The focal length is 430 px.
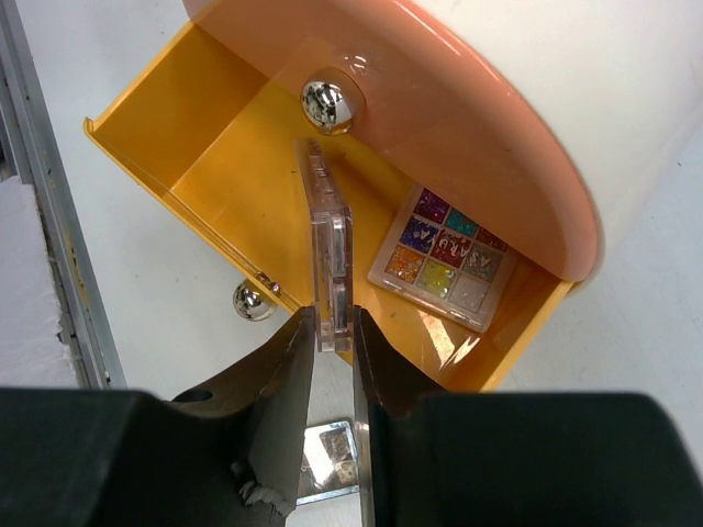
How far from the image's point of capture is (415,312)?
0.240m

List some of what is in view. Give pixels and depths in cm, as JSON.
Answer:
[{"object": "brown eyeshadow palette", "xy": [327, 236], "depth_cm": 13.9}, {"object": "pink drawer", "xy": [461, 121], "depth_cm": 12.3}, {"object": "glitter palette", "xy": [444, 255], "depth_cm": 24.0}]

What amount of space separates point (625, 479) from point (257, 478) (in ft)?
0.155

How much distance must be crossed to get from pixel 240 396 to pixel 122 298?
0.347 meters

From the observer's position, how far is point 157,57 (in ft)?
0.683

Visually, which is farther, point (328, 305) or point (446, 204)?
point (446, 204)

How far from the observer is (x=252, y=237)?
0.856 feet

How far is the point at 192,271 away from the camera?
0.367 m

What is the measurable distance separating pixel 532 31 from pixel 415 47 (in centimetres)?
2.9

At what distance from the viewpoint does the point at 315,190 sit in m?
0.158

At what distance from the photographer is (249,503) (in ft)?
0.214

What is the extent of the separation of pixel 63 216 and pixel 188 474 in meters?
0.443

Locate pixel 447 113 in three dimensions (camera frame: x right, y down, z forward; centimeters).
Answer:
(2.8, -4.5, 12.5)

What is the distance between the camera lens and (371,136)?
169 millimetres

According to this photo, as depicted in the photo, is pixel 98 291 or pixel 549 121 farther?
pixel 98 291

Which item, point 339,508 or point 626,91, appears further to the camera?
point 339,508

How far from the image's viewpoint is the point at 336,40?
0.429 feet

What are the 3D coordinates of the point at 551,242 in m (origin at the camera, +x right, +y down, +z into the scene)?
(0.068, -0.009, 0.145)
